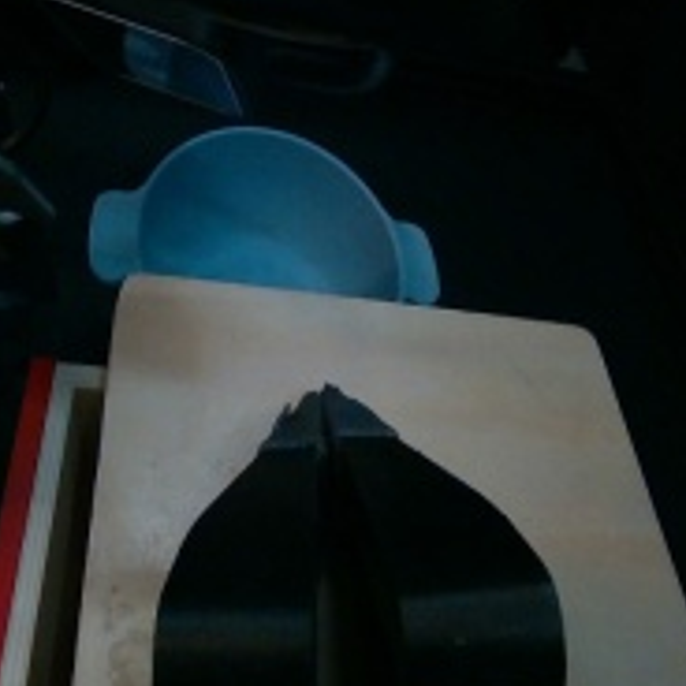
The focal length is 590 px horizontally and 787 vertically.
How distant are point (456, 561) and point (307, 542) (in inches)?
0.83

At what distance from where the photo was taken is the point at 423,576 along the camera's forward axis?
77 millimetres

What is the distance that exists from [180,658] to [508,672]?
1.59 inches

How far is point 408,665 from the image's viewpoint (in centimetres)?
7.2

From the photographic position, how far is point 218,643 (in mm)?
70

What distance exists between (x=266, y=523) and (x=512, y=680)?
0.123 feet

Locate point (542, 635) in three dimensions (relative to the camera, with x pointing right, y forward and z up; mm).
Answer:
(24, 73, -27)

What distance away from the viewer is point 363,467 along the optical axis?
0.343 feet

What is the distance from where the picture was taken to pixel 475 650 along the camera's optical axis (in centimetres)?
7.2

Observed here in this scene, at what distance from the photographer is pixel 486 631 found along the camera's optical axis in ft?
0.238

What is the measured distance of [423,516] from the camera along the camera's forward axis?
0.089 meters

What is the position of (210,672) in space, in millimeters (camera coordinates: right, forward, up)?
(-16, 69, -30)

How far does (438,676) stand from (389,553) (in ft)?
0.048

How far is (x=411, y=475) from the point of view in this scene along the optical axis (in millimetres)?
101

